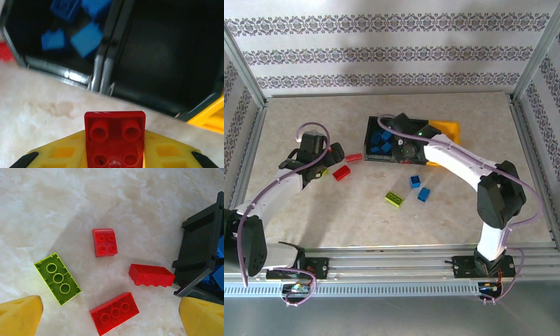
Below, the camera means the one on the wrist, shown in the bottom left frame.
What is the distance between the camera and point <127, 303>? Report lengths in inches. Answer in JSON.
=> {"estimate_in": 7.7}
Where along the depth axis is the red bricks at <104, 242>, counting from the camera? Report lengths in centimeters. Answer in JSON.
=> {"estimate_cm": 21.1}
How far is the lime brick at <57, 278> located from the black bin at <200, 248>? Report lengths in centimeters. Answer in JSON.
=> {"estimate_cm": 22.3}
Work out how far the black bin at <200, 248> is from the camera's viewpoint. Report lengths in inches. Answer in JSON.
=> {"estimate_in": 8.6}
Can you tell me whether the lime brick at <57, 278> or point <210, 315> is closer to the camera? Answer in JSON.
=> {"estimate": "point <210, 315>"}
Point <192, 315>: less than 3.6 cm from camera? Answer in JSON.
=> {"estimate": false}
